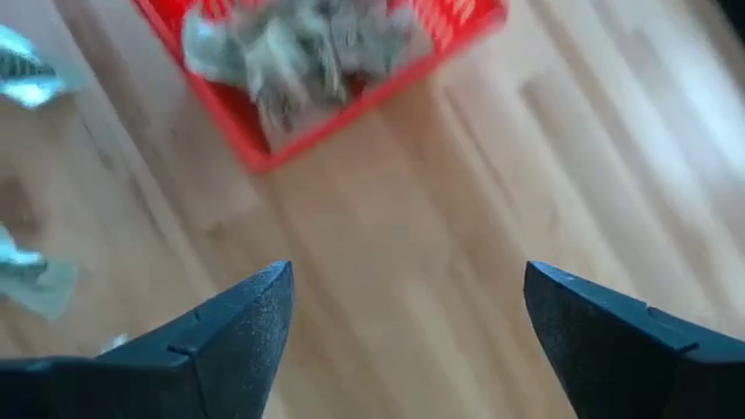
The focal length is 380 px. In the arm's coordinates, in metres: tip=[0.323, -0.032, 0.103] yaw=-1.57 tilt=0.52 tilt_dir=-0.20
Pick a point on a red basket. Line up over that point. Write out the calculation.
Red basket: pixel (456, 21)
Spot straight below the gripper: (372, 270)
Error right in the picture ≈ 0.043 m
Error up in the picture ≈ 0.138 m
Picture right, in the arm's axes = (cos(yaw), sin(yaw)) = (cos(-1.57), sin(-1.57)) = (0.001, -1.000)
Picture up, in the arm's axes = (-sin(yaw), cos(yaw)) = (1.000, 0.001)
Move = error right × picture right + error up × picture up = 0.043 × (0.001, -1.000) + 0.138 × (1.000, 0.001) = (0.138, -0.043) m
Target = tip + move = (0.323, -0.032) + (0.138, -0.043) = (0.461, -0.075) m
Length of the move = √(0.138² + (-0.043)²) = 0.145 m
Lined up already (within 0.02 m)? 0.145 ≥ 0.02, so no
